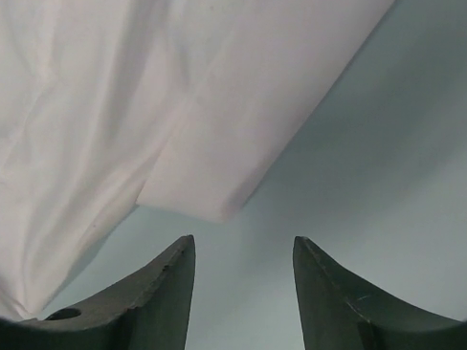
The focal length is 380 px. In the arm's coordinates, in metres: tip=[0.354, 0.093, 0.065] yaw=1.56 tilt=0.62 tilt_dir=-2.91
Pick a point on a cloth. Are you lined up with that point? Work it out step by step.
Cloth: at (100, 92)
Going straight down, the gripper lands at: (257, 211)
Error right in the picture ≈ -0.075 m
Error up in the picture ≈ 0.058 m
Picture right, in the arm's axes = (cos(yaw), sin(yaw)) = (cos(1.56), sin(1.56)) = (0.011, 1.000)
Picture up, in the arm's axes = (-sin(yaw), cos(yaw)) = (-1.000, 0.011)
Move = error right * picture right + error up * picture up = -0.075 * (0.011, 1.000) + 0.058 * (-1.000, 0.011) = (-0.059, -0.074) m
Goal = tip + move = (0.354, 0.093) + (-0.059, -0.074) = (0.295, 0.019) m
Length of the move = sqrt((-0.059)^2 + (-0.074)^2) = 0.095 m
Lined up (within 0.02 m)? 0.095 >= 0.02, so no
